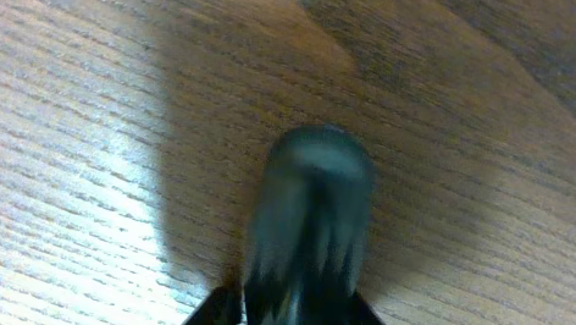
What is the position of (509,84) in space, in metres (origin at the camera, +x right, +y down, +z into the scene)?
(0.044, -0.015, 0.079)

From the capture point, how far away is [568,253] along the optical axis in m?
0.09

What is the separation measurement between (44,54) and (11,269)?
53 millimetres

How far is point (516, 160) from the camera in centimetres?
8.4

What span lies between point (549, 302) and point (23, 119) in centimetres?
12.7

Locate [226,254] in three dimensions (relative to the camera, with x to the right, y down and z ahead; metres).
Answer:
(-0.014, 0.021, 0.092)

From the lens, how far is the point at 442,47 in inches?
3.01

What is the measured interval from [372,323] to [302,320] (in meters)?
0.02

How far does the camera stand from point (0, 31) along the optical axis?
0.251 ft

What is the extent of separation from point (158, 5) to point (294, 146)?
0.04 m

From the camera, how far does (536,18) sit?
75 mm

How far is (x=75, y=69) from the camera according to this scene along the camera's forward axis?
0.08 m

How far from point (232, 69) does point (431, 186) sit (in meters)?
0.05

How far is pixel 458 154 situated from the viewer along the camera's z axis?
0.08 meters

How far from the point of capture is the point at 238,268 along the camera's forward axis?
0.304 feet

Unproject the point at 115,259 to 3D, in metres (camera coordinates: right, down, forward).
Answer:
(-0.041, 0.023, 0.093)

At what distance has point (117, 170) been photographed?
8.5 centimetres

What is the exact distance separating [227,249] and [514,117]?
2.67 inches
